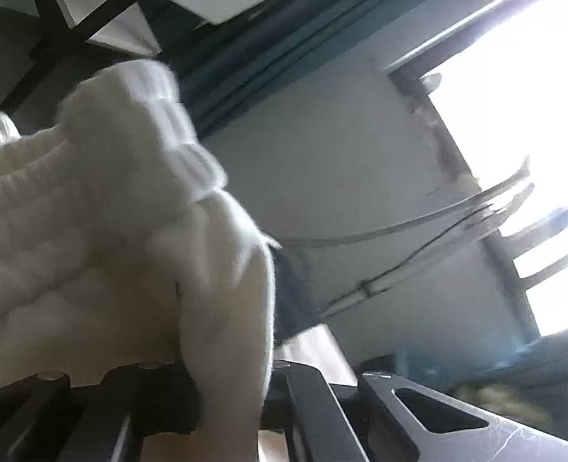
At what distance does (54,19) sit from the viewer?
2.922 feet

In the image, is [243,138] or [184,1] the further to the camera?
[243,138]

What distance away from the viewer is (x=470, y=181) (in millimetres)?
1484

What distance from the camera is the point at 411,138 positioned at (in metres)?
1.518

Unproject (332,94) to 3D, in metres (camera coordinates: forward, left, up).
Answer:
(1.575, -0.179, 0.480)

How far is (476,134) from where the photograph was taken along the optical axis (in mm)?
1571

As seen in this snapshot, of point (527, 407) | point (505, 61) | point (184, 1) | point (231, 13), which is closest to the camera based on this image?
point (184, 1)

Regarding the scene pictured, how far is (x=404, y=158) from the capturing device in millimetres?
1528

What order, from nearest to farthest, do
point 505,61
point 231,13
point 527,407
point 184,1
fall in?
point 184,1 < point 231,13 < point 527,407 < point 505,61

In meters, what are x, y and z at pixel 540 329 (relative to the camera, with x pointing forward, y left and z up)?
(1.463, -0.951, -0.350)

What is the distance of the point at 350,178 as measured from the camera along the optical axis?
157.7 cm

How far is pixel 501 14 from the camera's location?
1.439 m

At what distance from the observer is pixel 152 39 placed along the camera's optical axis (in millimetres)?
1182

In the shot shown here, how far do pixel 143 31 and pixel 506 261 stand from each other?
4.620 feet

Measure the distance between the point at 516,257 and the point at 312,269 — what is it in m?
0.774

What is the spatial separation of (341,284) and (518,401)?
742 millimetres

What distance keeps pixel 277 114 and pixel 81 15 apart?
0.843m

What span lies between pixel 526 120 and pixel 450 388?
986mm

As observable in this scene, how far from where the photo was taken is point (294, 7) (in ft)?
4.750

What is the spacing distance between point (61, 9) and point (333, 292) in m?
1.194

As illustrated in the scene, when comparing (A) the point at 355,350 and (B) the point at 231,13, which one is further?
(A) the point at 355,350

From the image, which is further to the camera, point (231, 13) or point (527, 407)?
point (527, 407)

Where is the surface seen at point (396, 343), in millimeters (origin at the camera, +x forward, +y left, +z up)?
(1511, -393, -380)
